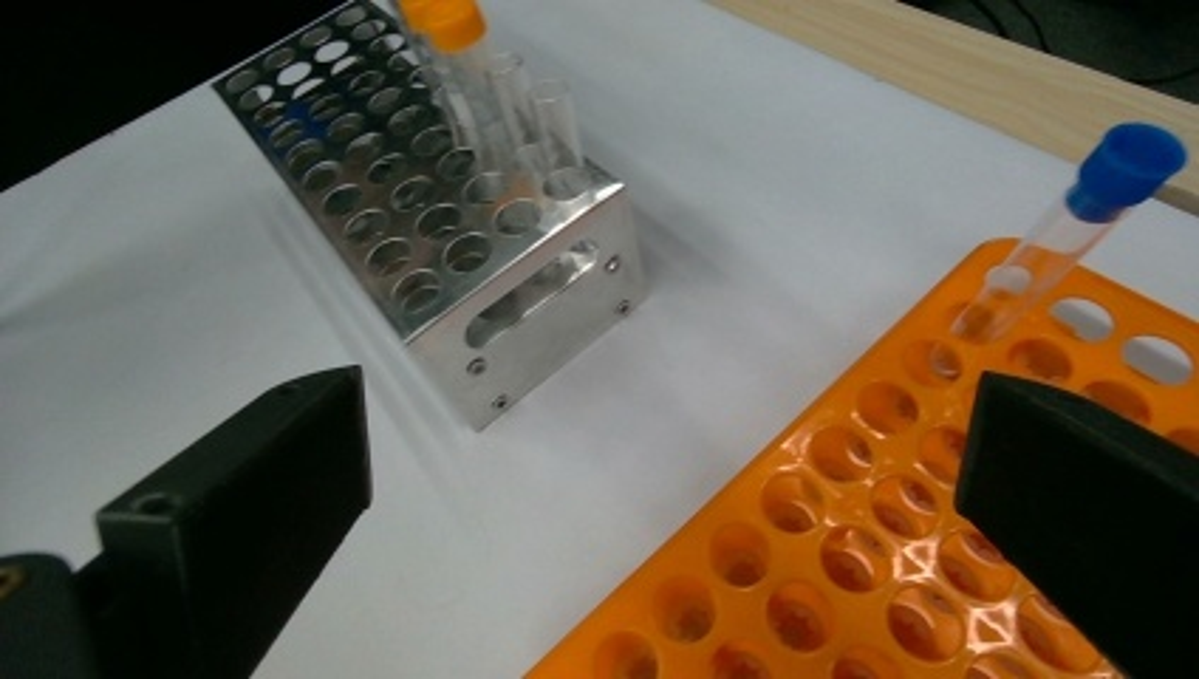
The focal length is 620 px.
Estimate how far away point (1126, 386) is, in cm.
18.4
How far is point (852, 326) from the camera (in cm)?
26.7
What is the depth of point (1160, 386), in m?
0.182
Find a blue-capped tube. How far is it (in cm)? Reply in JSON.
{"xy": [1135, 162], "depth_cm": 13.4}
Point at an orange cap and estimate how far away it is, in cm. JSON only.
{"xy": [468, 32], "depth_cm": 22.1}
